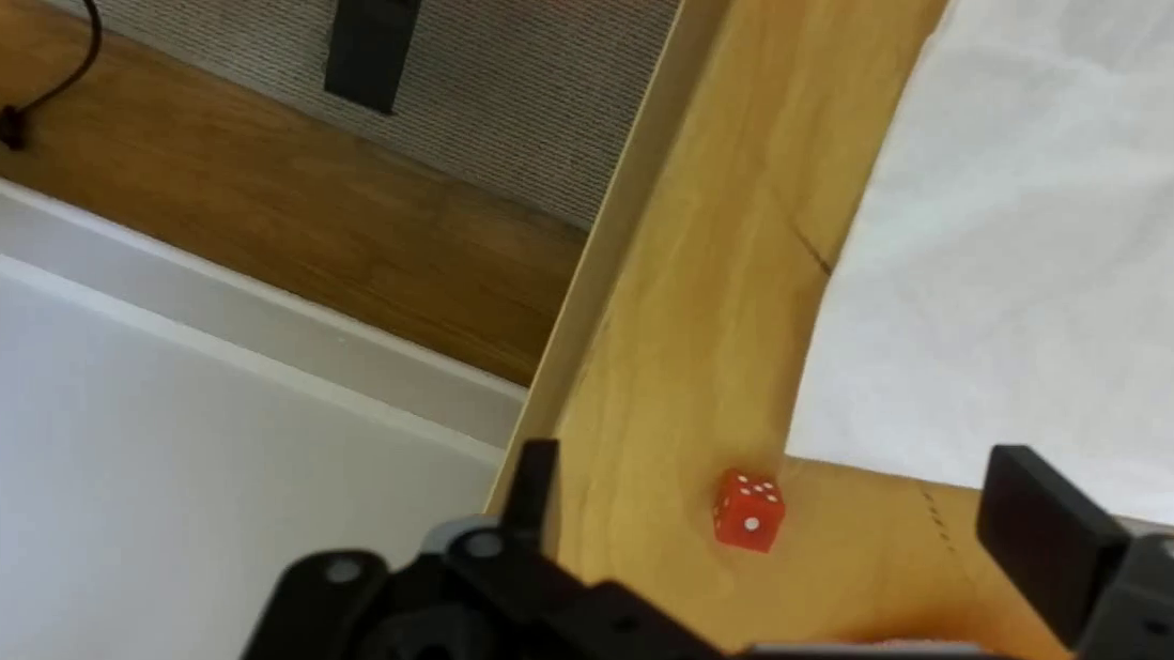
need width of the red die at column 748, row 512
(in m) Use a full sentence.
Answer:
The width of the red die at column 748, row 512 is 0.019 metres.
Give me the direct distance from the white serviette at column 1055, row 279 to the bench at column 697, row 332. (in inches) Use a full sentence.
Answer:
The Euclidean distance from the white serviette at column 1055, row 279 to the bench at column 697, row 332 measures 3.6 inches.
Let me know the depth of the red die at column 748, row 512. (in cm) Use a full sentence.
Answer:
The red die at column 748, row 512 is at a depth of 21.0 centimetres.
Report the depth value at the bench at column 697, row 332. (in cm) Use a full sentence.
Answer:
The camera sees the bench at column 697, row 332 at a depth of 20.6 centimetres.
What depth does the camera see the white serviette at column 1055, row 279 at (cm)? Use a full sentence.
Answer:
Relative to the camera, the white serviette at column 1055, row 279 sits at a depth of 19.7 centimetres.
